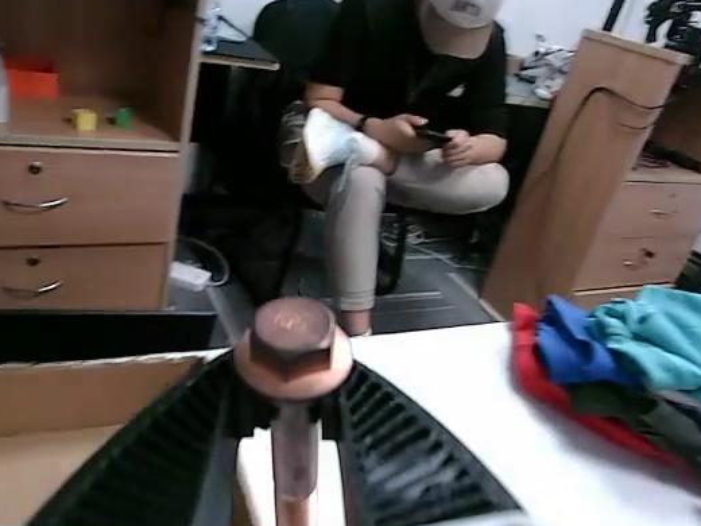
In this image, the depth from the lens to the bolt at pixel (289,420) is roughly 0.12 m.
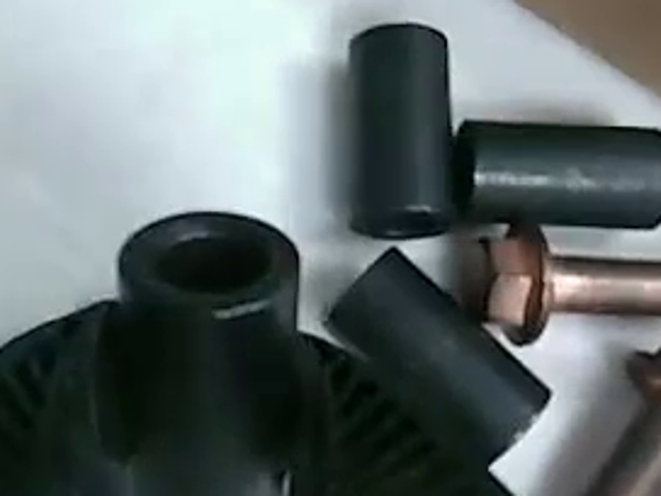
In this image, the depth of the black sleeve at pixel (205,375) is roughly 0.12 m.
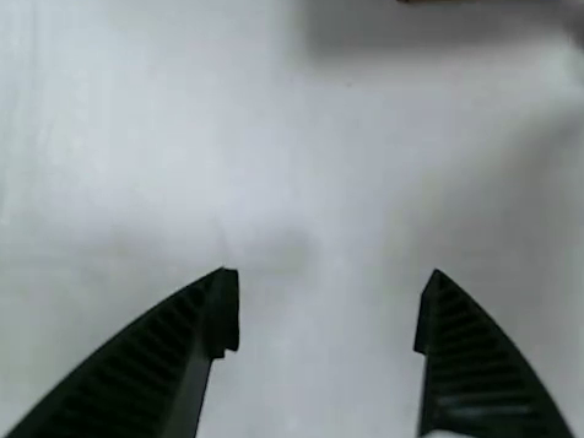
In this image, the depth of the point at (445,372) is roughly 0.10 m.
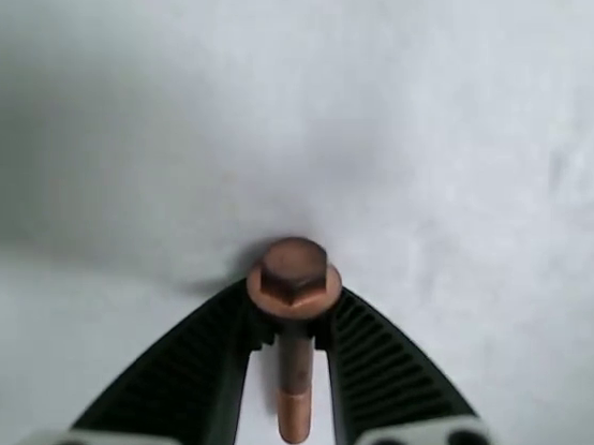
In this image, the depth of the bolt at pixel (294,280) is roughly 0.11 m.
